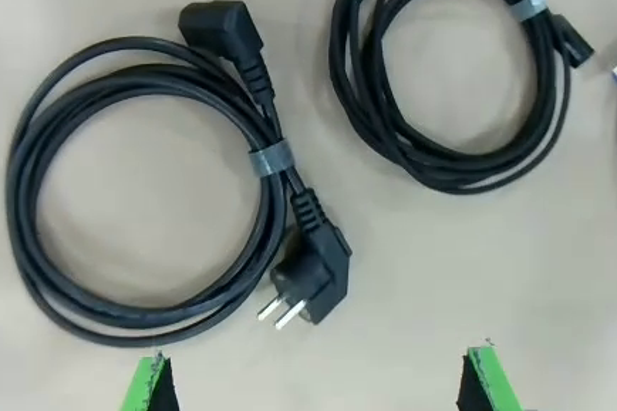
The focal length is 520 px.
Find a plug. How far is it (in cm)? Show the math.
Pixel: (310, 279)
Edges: (285, 256), (347, 274)
Size in the image = √((347 − 285)² + (274 − 256)²) = 65 px
True size ≈ 3.3 cm
Distance from the camera = focal length × true size ÷ size in the image = 520 × 3.3 ÷ 65 = 26.4 cm
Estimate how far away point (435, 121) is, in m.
0.271
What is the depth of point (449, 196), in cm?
28.0
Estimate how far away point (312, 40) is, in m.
0.252
